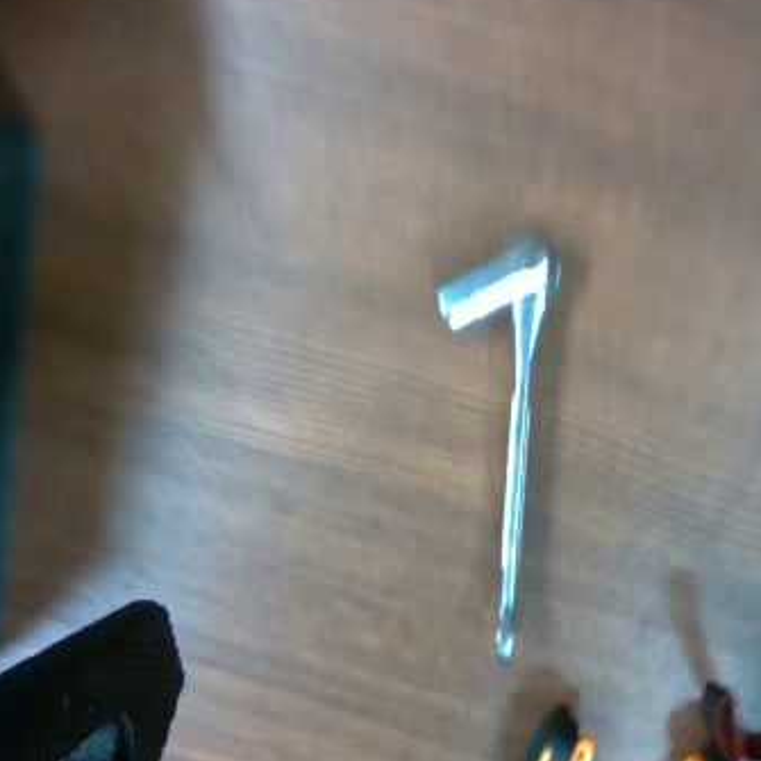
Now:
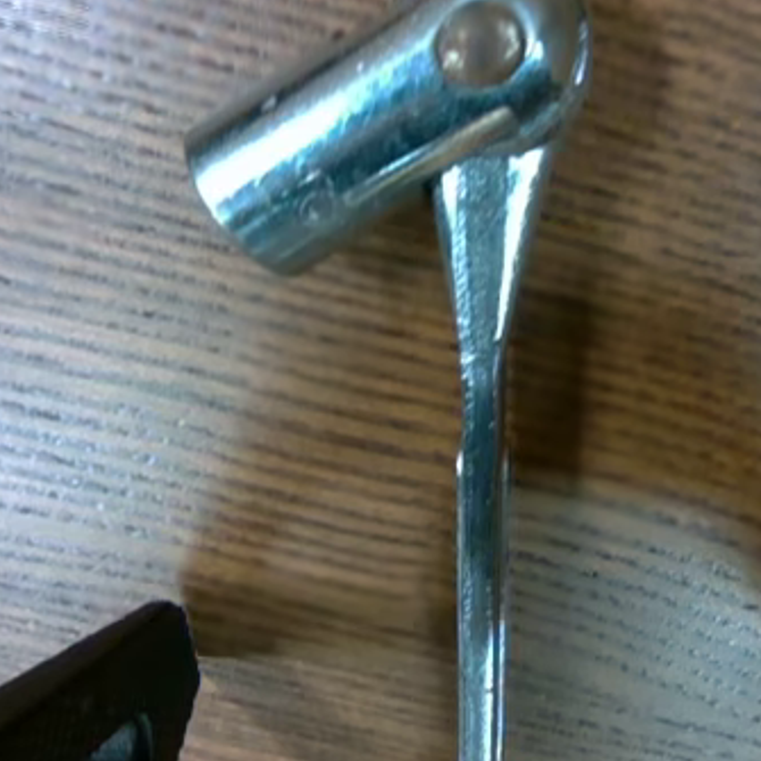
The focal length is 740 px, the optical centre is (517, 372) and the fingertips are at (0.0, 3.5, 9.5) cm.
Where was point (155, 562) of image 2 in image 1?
[376, 456]
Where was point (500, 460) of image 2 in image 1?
[528, 404]
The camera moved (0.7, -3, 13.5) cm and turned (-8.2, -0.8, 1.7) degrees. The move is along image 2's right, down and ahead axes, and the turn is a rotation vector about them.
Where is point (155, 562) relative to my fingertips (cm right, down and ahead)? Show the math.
Same point in image 1: (376, 456)
Lens distortion: small
Corrected for the turn = (376, 456) rotated by (8.2, 0.8, -1.7) degrees = (389, 354)
Parallax in x = 389 - 155 = 234 px
Pixels from centre = 389 - 517 = -128 px
Depth = (focal length · move right - pixels from centre · move ahead) / parallax = (740 · 0.7 - (-128) · 13.5) / 234 = (518 - (-1728)) / 234 = 2246 / 234 = 9.6 cm
Right of the camera = (x - centre x) · depth / focal length = (155 - 517) · 9.6 / 740 = -4.7 cm
Down from the camera = (y - centre y) · depth / focal length = (562 - 372) · 9.6 / 740 = 2.5 cm
From the fingertips = (right, down, depth) - fingertips = (-4.7, 2.5, 9.6) - (0.0, 3.5, 9.5) = (-4.7, -1.0, 0.1) cm
Between the fingers? maybe
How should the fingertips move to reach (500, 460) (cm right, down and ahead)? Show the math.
Same point in image 1: (528, 404)
Lens distortion: small
Corrected for the turn = (528, 404) rotated by (8.2, 0.8, -1.7) degrees = (538, 297)
Parallax in y = 297 - 460 = -163 px
Pixels from centre = 297 - 372 = -75 px
Depth = (focal length · move down - pixels from centre · move ahead) / parallax = (740 · (-3) - (-75) · 13.5) / (-163) = (-2220 - (-1012.5)) / (-163) = -1207.5 / (-163) = 7.4 cm
Right of the camera = (x - centre x) · depth / focal length = (500 - 517) · 7.4 / 740 = -0.2 cm
Down from the camera = (y - centre y) · depth / focal length = (460 - 372) · 7.4 / 740 = 0.9 cm
From the fingertips = (right, down, depth) - fingertips = (-0.2, 0.9, 7.4) - (0.0, 3.5, 9.5) = (-0.2, -2.6, -2.1) cm
Between the fingers? no
